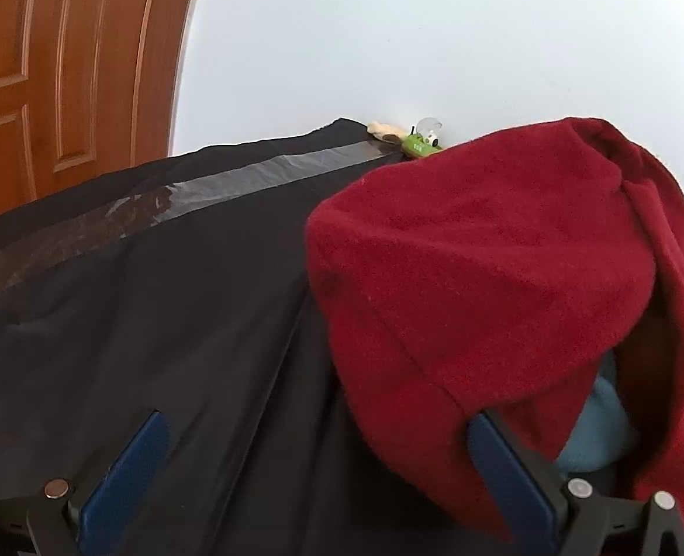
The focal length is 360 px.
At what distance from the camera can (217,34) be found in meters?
0.577

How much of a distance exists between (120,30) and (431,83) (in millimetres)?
737

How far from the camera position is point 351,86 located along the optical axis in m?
0.535

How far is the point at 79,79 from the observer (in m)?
0.629

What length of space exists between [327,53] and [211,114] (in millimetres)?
292

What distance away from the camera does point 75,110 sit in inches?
26.28

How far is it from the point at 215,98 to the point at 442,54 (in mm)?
456

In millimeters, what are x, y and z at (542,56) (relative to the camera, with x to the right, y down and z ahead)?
(298, -330, 394)

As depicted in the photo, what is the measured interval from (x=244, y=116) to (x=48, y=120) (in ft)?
1.812

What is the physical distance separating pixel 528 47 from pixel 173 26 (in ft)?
2.460

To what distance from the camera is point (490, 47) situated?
42.3 centimetres

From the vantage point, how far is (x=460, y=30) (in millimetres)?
428

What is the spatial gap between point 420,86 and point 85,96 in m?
0.815

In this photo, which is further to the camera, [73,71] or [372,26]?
[73,71]

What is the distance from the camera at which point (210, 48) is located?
598mm

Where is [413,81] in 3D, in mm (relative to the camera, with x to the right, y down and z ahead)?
(114, -307, 495)

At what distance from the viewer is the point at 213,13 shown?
0.559m

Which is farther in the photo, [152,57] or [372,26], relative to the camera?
[152,57]

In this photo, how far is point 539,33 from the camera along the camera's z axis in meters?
0.379

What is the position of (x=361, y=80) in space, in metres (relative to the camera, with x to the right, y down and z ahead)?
(0.036, -0.324, 0.525)
